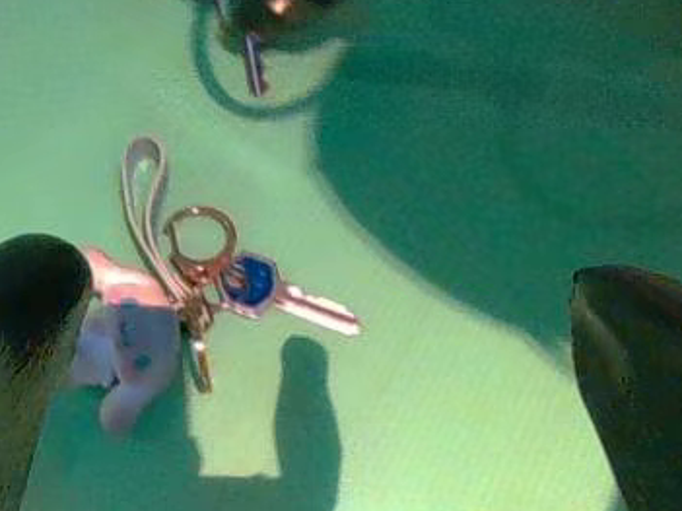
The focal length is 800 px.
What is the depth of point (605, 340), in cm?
9.4
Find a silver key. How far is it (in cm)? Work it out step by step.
Location: (251, 288)
Opposite edges: (222, 276), (359, 321)
Size in the image = √((359 − 222)² + (321 − 276)²) = 144 px
Real size ≈ 4.4 cm
Depth = focal length × real size / size in the image = 800 × 4.4 / 144 = 24.4 cm
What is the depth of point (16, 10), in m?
0.292
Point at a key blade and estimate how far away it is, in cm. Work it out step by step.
Location: (325, 313)
Opposite edges: (276, 294), (359, 326)
Size in the image = √((359 − 276)² + (326 − 294)²) = 89 px
Real size ≈ 2.7 cm
Depth = focal length × real size / size in the image = 800 × 2.7 / 89 = 24.3 cm
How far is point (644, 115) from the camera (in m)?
0.282
